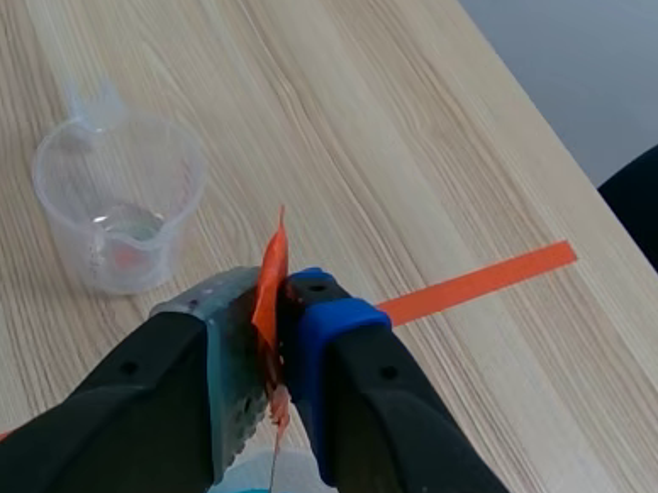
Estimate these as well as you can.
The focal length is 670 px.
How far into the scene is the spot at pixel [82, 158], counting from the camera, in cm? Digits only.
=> 47.7
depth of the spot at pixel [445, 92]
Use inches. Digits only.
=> 23.8
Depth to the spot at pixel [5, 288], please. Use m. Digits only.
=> 0.418
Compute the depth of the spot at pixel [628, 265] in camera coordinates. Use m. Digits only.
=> 0.547
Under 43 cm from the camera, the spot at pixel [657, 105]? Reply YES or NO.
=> NO
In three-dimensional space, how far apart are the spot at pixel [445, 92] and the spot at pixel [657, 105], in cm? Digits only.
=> 63.4
